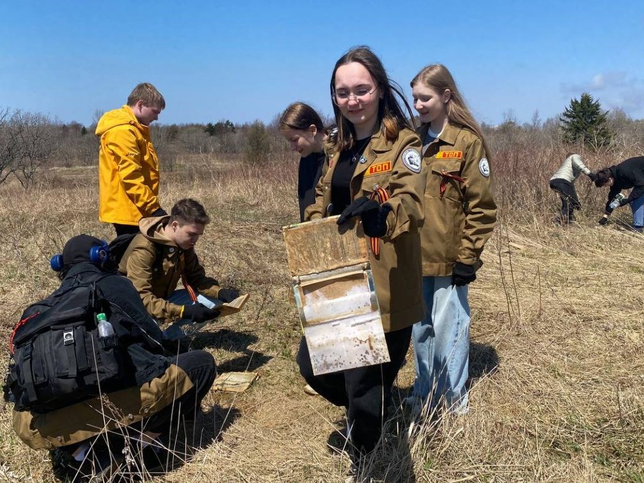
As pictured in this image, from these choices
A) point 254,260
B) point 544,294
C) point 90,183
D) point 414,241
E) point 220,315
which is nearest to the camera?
point 414,241

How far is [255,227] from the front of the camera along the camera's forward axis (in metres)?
7.31

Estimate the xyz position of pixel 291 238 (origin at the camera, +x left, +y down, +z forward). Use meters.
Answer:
(0.10, -0.01, 1.69)

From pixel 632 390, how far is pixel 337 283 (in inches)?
85.6

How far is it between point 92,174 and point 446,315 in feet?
76.4

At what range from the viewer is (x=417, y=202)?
1711 mm

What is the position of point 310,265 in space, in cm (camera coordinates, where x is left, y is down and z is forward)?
(4, 8, 170)

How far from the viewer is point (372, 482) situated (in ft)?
7.03

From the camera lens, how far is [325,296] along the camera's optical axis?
1724 millimetres

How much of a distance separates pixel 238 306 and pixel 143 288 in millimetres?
588

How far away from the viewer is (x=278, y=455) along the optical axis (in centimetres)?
247

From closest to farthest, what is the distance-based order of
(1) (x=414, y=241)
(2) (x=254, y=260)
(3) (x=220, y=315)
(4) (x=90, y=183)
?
1. (1) (x=414, y=241)
2. (3) (x=220, y=315)
3. (2) (x=254, y=260)
4. (4) (x=90, y=183)

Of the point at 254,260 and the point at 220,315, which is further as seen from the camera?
the point at 254,260

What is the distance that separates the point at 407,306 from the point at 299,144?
73.9 inches

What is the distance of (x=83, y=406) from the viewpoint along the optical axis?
80.0 inches

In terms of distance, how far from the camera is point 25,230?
672cm

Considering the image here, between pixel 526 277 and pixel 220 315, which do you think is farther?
pixel 526 277

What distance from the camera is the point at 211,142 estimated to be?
3321 cm

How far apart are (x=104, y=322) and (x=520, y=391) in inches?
90.7

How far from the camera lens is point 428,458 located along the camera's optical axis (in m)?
2.29

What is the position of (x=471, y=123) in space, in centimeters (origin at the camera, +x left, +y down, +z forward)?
(-75, -59, 254)

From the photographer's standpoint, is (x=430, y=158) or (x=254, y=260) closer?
(x=430, y=158)

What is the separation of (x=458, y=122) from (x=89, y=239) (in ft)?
6.28
